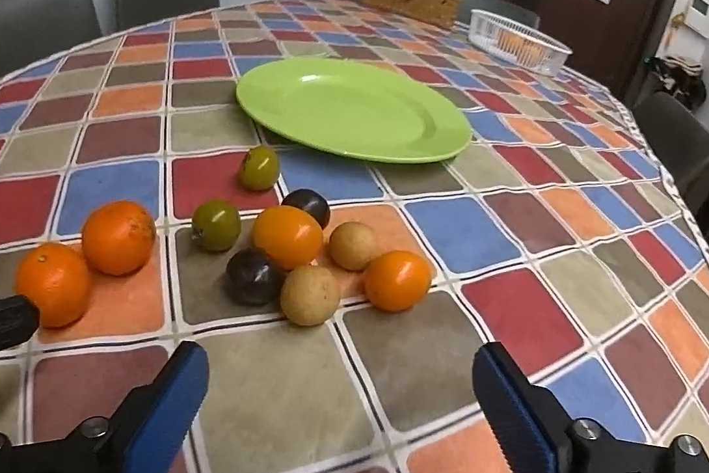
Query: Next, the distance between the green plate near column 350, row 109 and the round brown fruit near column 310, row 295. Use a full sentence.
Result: Taking depth into account, the green plate near column 350, row 109 and the round brown fruit near column 310, row 295 are 24.8 centimeters apart.
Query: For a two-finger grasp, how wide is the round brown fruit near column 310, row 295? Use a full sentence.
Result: The true width of the round brown fruit near column 310, row 295 is 2.7 centimeters.
